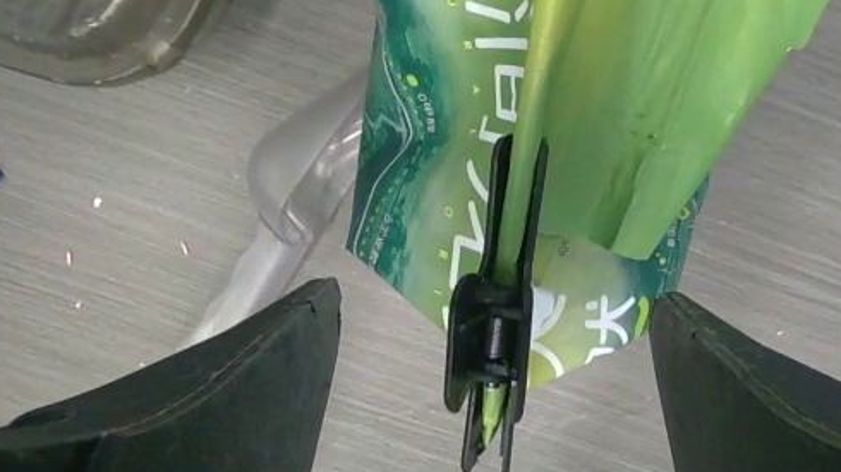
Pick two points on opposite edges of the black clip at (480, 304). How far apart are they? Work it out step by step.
Real span ~ 2.1 cm
Edges: (451, 302), (530, 309)
Span in the image = sqrt((530 - 451)**2 + (309 - 302)**2) = 79 px
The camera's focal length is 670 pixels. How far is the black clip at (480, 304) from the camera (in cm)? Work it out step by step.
Distance from the camera = focal length * real span / span in the image = 670 * 2.1 / 79 = 17.8 cm
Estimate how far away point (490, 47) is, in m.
0.202
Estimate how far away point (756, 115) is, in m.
0.363
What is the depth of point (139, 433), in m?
0.069
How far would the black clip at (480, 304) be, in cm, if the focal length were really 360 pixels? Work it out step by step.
Distance from the camera = focal length * real span / span in the image = 360 * 2.1 / 79 = 9.6 cm
